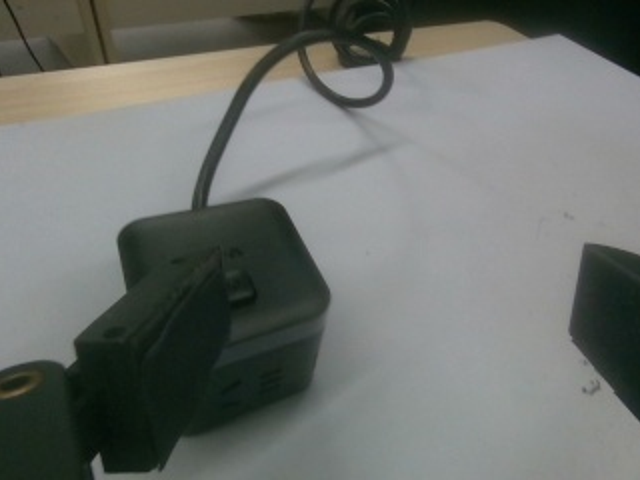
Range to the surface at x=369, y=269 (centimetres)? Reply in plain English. The estimated depth of the surface at x=369, y=269 from the camera is 23.1 centimetres.
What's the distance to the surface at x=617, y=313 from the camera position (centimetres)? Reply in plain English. The camera sees the surface at x=617, y=313 at a depth of 7.8 centimetres.
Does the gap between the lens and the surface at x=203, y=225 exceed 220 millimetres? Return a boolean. false
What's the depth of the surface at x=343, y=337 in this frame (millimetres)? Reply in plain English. The z-distance from the camera to the surface at x=343, y=337 is 201 millimetres.
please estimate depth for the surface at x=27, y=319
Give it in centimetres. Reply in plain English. From the viewpoint of this photo, the surface at x=27, y=319 is 19.1 centimetres away.
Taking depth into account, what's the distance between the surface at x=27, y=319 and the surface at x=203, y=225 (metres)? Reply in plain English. The real-world distance between the surface at x=27, y=319 and the surface at x=203, y=225 is approximately 0.094 metres.
